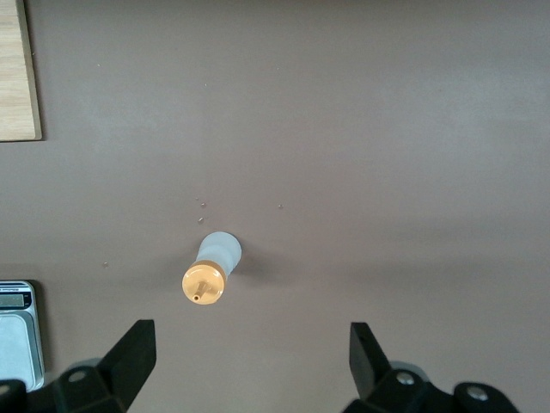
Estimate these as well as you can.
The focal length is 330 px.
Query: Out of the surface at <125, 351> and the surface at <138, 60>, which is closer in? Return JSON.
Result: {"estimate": "surface at <125, 351>"}
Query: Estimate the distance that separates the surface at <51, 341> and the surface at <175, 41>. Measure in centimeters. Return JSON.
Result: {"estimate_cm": 57.5}
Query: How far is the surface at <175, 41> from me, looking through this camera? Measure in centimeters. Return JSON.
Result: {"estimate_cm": 52.6}
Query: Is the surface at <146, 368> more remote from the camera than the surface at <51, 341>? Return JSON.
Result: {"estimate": false}
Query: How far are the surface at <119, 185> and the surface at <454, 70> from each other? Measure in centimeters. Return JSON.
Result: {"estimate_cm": 58.0}
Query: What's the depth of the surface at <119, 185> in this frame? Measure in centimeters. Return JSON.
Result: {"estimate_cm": 56.2}
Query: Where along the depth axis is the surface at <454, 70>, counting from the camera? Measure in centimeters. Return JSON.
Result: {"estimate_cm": 52.7}
